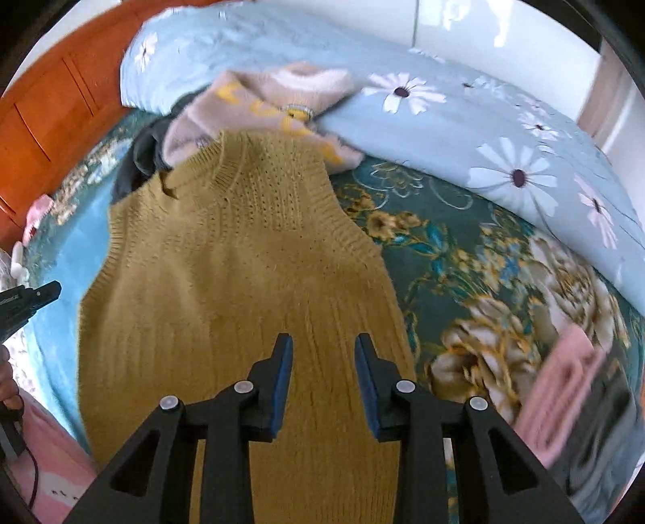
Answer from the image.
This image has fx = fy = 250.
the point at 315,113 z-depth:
32.4 cm.
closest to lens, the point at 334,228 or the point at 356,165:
The point at 334,228.
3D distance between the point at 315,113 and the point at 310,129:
3.6 cm.
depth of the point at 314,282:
25.9 cm.
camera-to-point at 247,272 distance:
26.8 cm.
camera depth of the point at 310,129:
32.1 cm.
